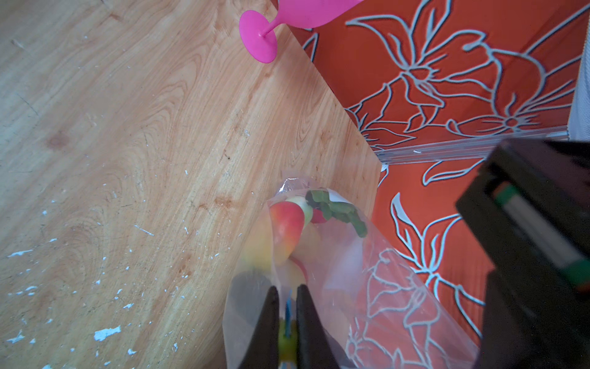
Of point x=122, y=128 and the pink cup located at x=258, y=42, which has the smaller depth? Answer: Closer: point x=122, y=128
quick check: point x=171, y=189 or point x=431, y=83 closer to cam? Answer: Point x=171, y=189, I think.
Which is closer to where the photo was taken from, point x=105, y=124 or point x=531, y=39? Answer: Point x=105, y=124 is nearer the lens.
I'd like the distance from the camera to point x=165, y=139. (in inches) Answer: Roughly 9.7 inches from the viewpoint.
